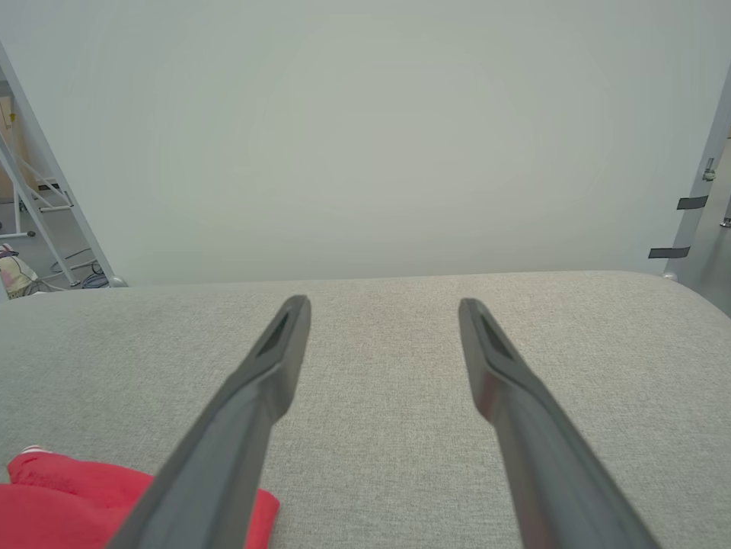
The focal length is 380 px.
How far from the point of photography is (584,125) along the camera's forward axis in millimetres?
564

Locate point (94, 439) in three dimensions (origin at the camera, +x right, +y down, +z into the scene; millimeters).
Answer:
(-236, 144, 321)

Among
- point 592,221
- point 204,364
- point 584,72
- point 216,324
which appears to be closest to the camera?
point 204,364

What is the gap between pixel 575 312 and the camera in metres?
0.411

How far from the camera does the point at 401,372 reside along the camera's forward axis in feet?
1.148

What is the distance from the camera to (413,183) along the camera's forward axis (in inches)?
25.82

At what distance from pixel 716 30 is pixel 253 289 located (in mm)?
727

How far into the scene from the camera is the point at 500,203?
2.137ft

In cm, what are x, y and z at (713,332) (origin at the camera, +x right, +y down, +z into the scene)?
(36.2, 6.0, 37.2)

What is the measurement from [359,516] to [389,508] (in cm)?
2.1

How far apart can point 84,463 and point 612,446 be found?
392mm

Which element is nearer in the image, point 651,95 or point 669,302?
point 669,302

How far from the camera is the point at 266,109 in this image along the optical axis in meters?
0.627

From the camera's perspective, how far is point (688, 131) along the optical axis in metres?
0.543

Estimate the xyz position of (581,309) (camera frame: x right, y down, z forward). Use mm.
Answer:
(244, 39, 416)

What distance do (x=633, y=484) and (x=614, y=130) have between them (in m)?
0.524

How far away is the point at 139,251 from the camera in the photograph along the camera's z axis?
0.844 m

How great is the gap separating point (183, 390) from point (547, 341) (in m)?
0.358

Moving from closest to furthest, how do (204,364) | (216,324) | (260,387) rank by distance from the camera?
(260,387) < (204,364) < (216,324)

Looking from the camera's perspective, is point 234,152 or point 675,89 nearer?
point 675,89

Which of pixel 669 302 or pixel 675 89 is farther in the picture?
pixel 675 89

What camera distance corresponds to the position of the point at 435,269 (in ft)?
2.426

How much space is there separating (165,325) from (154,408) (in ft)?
0.463
